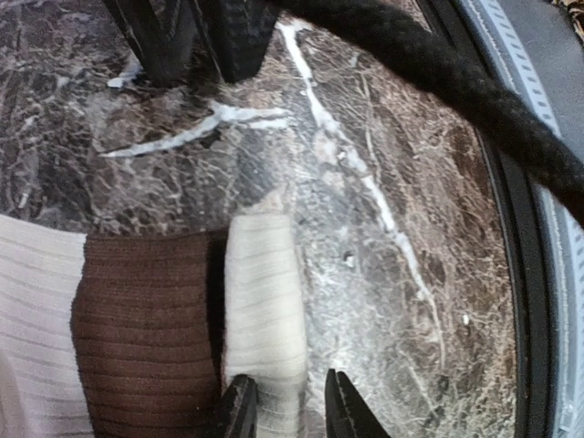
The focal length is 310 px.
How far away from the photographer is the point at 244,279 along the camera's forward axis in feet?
0.294

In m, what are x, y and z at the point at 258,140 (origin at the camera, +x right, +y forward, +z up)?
(-0.010, 0.114, 0.030)

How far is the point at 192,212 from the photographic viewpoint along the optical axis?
0.340 feet

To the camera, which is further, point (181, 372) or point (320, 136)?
point (320, 136)

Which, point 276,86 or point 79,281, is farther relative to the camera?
point 276,86

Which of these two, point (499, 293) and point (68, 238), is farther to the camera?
point (499, 293)

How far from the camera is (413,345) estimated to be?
0.118m

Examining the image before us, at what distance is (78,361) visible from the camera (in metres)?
0.080

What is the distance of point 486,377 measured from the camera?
0.128 metres

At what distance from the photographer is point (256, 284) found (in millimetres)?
89

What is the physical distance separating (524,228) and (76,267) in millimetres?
222

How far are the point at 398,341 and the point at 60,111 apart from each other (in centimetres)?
16.3

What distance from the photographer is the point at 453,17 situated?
168 millimetres

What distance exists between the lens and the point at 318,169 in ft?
0.390

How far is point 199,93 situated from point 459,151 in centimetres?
12.8

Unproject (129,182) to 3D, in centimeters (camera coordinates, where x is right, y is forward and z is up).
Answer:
(-5.4, 9.9, 1.3)

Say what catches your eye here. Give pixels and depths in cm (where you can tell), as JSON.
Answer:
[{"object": "cream sock", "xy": [265, 302], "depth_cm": 8.9}, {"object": "black cable", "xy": [438, 74]}]

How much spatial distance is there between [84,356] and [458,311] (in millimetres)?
154
